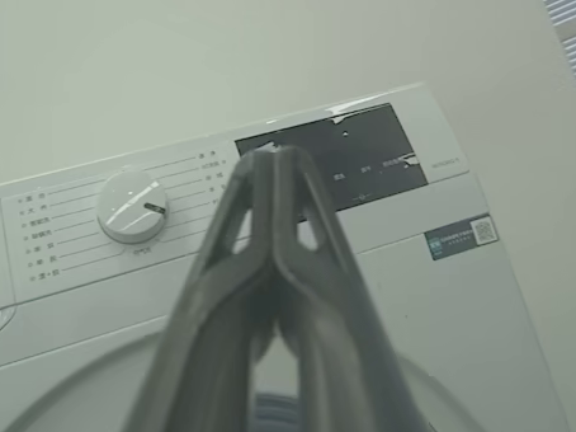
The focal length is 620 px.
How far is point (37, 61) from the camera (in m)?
1.026
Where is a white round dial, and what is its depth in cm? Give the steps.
Location: (135, 195)
Edges: (97, 207), (168, 207)
Apparent size = 168 - 97 = 71 px
Real size: about 5.5 cm
Depth = focal length * real size / apparent size = 620 * 5.5 / 71 = 48.0 cm
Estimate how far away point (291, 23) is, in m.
1.159
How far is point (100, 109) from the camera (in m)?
1.040
